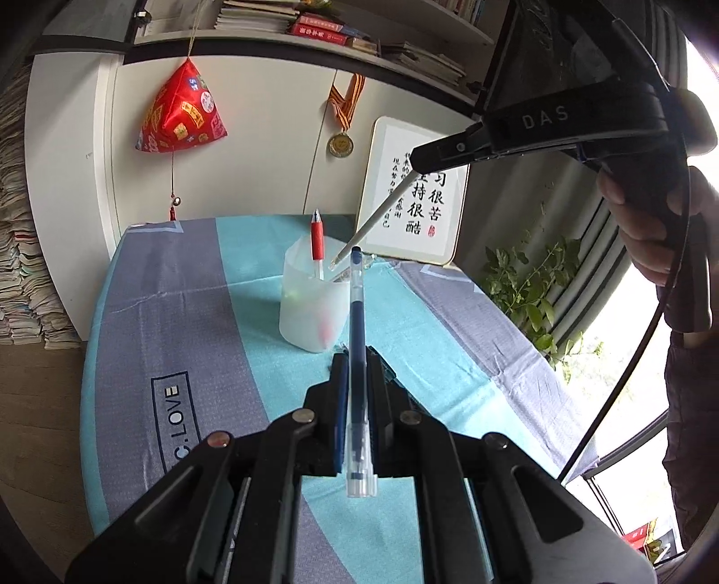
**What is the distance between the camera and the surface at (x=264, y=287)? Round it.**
33 centimetres

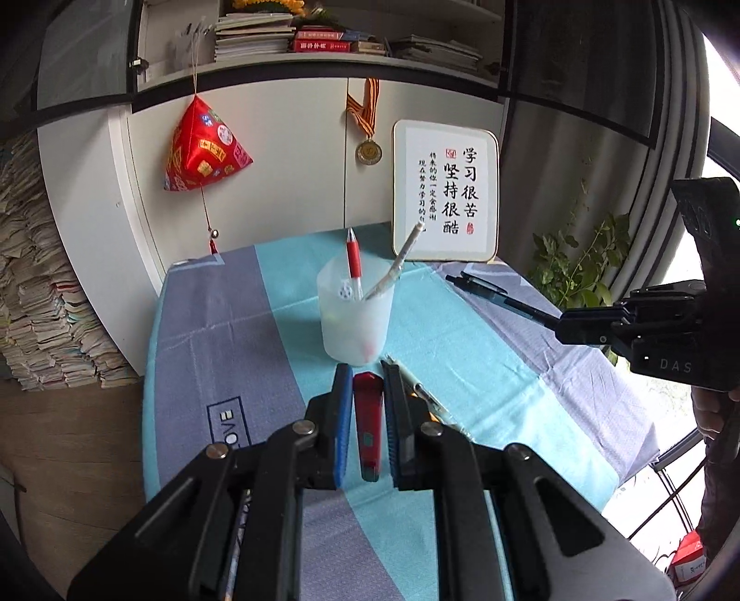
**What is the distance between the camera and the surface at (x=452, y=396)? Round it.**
28 centimetres

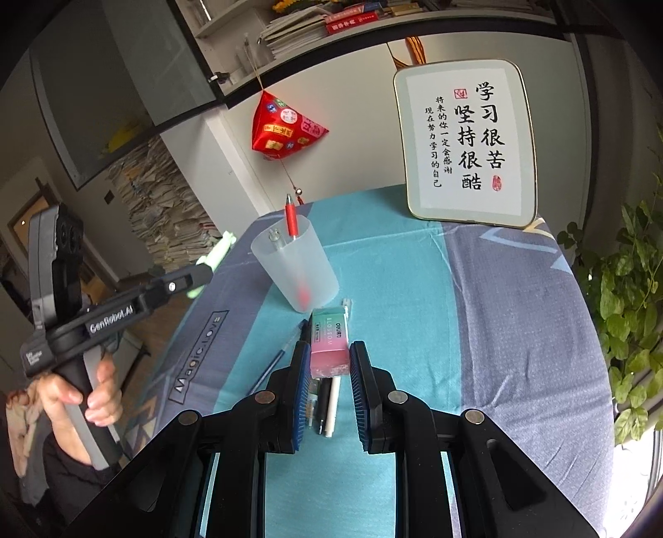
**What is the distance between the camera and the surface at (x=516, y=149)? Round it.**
23 centimetres

